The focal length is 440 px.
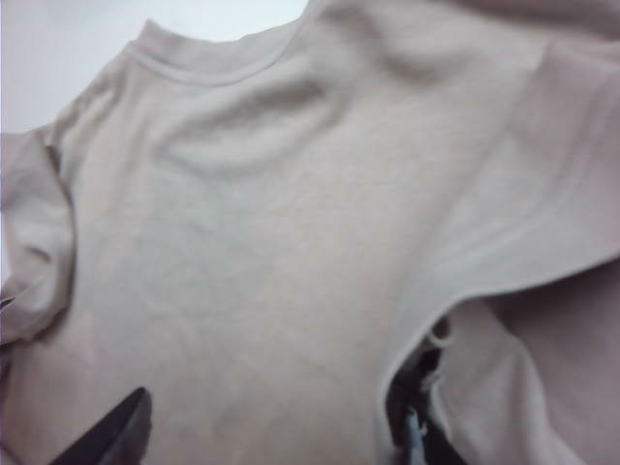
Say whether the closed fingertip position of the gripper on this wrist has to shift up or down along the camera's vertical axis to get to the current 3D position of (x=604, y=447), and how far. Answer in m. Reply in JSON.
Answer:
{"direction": "down", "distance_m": 0.024}

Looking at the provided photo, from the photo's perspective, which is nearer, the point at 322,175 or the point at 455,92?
the point at 455,92

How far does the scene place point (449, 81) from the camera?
16.9 centimetres

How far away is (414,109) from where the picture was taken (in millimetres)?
177

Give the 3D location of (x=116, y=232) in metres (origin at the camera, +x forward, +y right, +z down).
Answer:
(0.306, -0.138, 0.001)

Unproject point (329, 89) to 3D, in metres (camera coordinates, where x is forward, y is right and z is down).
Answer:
(0.205, 0.007, -0.066)

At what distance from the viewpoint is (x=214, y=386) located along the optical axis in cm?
22.8

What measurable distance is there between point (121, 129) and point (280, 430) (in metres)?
0.244

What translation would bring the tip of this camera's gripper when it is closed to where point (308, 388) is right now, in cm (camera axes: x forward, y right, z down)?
(9.5, 0.6, 3.1)

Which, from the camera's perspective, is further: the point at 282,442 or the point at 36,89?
the point at 36,89

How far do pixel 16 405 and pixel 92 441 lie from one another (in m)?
0.394

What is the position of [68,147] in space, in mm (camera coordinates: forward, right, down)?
(367, -205, -69)

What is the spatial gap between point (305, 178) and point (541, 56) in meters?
0.105

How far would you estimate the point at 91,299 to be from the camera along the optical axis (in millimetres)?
319

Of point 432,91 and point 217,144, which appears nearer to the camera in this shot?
point 432,91

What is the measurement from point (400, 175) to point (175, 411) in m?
0.179

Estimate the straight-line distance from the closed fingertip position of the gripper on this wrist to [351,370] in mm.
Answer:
89

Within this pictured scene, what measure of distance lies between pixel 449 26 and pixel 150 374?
24.1 centimetres

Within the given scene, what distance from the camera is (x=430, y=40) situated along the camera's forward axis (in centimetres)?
17.6

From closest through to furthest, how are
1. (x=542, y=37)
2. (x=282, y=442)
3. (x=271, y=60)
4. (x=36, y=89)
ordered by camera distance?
1. (x=542, y=37)
2. (x=282, y=442)
3. (x=271, y=60)
4. (x=36, y=89)

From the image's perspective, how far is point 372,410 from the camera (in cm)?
17.1

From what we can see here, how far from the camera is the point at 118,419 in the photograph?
83 mm

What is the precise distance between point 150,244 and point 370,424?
0.179 m

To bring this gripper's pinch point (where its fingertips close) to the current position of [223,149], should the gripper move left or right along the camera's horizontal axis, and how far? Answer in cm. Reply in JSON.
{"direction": "left", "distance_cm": 4.3}

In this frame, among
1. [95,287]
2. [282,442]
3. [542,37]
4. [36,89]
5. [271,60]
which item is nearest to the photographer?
[542,37]

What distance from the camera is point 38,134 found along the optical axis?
370 millimetres

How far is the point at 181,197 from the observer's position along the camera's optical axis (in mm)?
267
